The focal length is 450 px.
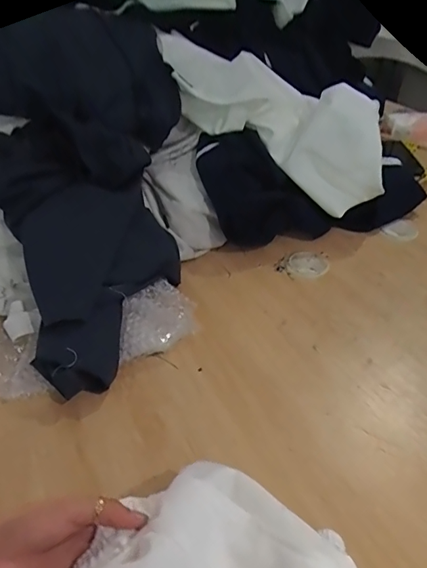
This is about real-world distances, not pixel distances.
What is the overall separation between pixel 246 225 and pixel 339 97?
0.237 meters

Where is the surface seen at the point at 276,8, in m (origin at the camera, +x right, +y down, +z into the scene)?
(0.113, -0.498, 0.817)

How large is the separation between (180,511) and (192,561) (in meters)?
0.031

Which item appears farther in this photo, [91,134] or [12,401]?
[91,134]

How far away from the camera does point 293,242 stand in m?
0.749

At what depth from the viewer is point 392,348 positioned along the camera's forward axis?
1.899 feet

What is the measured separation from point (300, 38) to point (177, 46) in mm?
298

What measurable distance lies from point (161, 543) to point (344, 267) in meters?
0.511

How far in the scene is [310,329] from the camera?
610mm

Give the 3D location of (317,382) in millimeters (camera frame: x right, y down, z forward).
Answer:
(124, 117, 540)

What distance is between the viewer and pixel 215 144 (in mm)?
730

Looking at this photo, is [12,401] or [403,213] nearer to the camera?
[12,401]

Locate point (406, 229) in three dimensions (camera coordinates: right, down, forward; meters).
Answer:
(0.334, -0.094, 0.780)

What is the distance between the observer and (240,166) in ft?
2.314

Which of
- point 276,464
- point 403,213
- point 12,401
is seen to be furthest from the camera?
point 403,213

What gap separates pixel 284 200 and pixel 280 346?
26.3 cm

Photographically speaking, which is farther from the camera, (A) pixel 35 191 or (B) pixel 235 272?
(B) pixel 235 272

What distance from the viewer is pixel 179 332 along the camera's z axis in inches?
22.68

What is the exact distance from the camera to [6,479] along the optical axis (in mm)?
464

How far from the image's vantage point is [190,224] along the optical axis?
2.344 feet

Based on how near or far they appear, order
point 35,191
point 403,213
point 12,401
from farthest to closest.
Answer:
point 403,213 → point 35,191 → point 12,401

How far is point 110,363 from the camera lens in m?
0.527

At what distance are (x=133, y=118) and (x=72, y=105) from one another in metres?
0.093
